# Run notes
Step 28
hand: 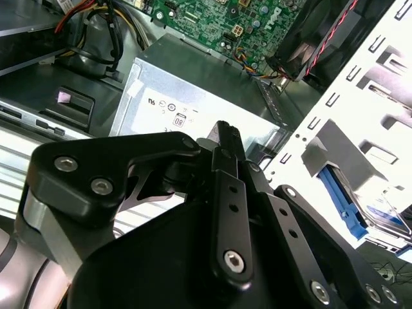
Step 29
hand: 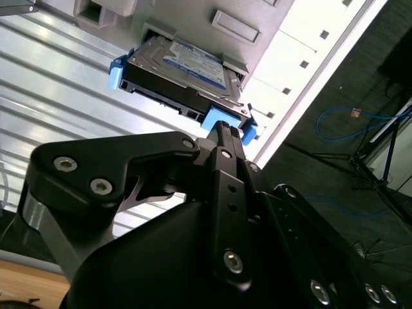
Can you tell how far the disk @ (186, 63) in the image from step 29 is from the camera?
0.229 meters.

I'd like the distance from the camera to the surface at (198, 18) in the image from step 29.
0.293 meters.

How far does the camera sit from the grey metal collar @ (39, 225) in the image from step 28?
0.077 meters.

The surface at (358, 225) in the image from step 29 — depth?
1.618 meters.

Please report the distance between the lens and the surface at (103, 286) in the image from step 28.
0.053 meters.

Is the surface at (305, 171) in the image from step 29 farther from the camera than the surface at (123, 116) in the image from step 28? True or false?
True.

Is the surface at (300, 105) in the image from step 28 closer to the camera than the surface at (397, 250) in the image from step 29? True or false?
True.

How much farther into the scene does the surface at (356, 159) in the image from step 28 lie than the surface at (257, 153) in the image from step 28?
0.069 meters.

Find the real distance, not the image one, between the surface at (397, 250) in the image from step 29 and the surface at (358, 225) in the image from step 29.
0.435 meters.

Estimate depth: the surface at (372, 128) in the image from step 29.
1.272 meters.

